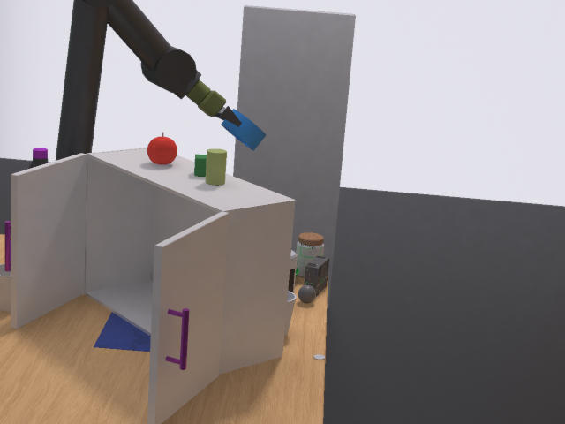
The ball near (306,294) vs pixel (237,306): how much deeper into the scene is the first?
About 1.2 ft further away.

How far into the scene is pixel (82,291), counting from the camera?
Pixel (82,291) sits about 7.0 ft away.

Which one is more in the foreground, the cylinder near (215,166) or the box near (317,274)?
the cylinder

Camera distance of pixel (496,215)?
It's 20.5 ft away.

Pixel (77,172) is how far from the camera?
Estimated at 6.6 ft.

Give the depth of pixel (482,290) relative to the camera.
It's 16.0 ft away.

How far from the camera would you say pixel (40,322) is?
Pixel (40,322) sits about 6.5 ft away.

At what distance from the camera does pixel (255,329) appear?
Approximately 6.0 ft.

